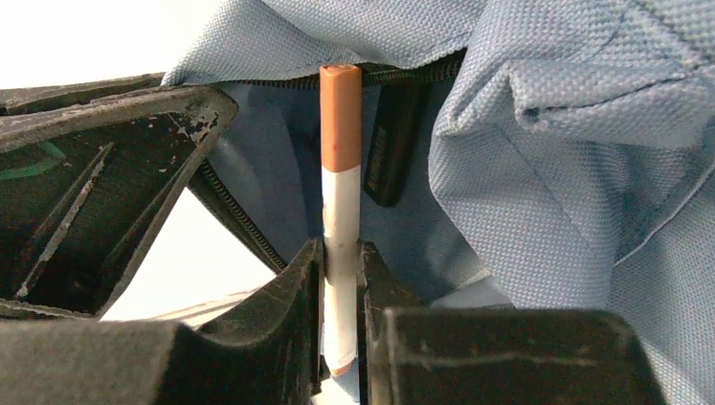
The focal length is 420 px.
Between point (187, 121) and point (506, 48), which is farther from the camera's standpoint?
point (187, 121)

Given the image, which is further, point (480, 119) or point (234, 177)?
point (234, 177)

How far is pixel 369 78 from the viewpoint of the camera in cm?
12.0

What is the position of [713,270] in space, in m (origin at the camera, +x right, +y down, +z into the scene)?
(0.081, 0.015, 0.093)

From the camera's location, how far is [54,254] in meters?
0.12

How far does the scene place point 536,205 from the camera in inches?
3.85

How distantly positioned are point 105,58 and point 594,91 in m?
0.51

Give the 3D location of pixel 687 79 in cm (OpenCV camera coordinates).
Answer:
(4.9, -1.8, 6.0)

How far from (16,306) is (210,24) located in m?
0.09

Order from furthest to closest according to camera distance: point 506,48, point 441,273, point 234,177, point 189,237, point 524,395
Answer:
1. point 189,237
2. point 441,273
3. point 234,177
4. point 506,48
5. point 524,395

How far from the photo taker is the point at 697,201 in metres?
0.09

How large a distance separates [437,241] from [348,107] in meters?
0.10

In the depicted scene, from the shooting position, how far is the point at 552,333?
0.03 m

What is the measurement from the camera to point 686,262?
99 mm

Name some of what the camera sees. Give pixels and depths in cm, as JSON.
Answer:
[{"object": "marker", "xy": [340, 140], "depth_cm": 11.8}]

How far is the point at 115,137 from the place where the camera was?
0.12 meters

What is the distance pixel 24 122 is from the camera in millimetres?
105

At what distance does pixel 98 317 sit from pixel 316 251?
7.2 cm
